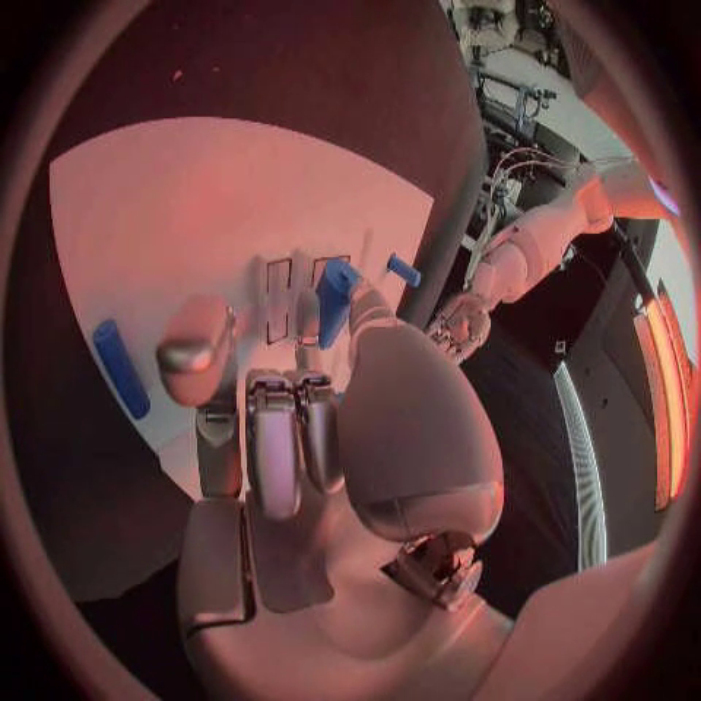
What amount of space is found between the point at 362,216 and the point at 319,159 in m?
0.069

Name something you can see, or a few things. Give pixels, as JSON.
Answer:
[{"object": "blue bar", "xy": [120, 370]}, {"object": "block", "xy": [338, 300]}]

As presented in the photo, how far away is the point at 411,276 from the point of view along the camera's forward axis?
22.4 centimetres

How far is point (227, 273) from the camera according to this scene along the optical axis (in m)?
0.105

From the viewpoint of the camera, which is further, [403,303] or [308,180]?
[403,303]

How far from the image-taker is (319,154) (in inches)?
4.30

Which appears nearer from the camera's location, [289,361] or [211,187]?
[211,187]

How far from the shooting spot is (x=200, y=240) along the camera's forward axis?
8.3 centimetres

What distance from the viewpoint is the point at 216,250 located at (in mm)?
93

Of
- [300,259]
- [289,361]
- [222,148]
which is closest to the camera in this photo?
[222,148]

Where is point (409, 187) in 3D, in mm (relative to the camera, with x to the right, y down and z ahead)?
(77, -159, 206)

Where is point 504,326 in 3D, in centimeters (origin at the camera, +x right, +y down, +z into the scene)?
(224.5, -26.6, 229.4)

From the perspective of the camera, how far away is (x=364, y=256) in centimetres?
20.3

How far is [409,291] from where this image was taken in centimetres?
38.4

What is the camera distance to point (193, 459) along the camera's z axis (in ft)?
0.488

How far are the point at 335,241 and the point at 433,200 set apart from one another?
219 millimetres

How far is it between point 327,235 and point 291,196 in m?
0.046

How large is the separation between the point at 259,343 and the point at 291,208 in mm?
88
